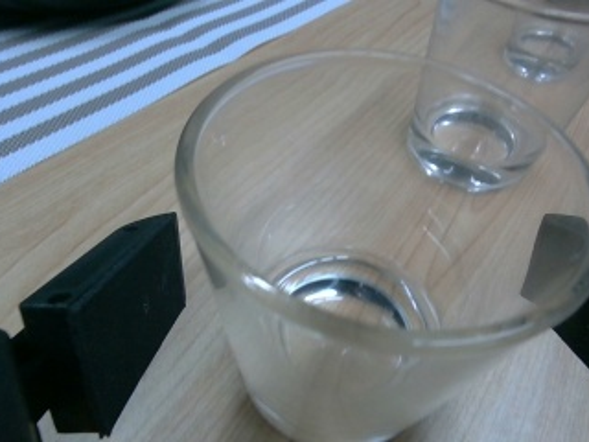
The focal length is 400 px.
1. Measure how much further back the point at (254, 59) is relative to the point at (286, 266). Roughly is fine.
11 cm
2. Camera-wise, the point at (146, 69) or the point at (8, 124), which is closer?
the point at (8, 124)
3. Depth to the point at (131, 135), please. Roughly is fine.
20 cm
4. From the point at (150, 395), how far is the point at (146, 69)? Roughly is fine.
19 cm
5. Roughly how far is the point at (8, 124) from the point at (254, 59) in the actual scene? Roughly is fine.
14 cm
6. The point at (540, 378) — depth? Roughly is fine.
13 cm
7. Distance of the point at (131, 135) relative to the point at (540, 378)? Roughly is fine.
20 cm
8. Has the point at (150, 395) got more than 20 cm of space between it and the camera? Write 1 for yes and 0 for no.
0
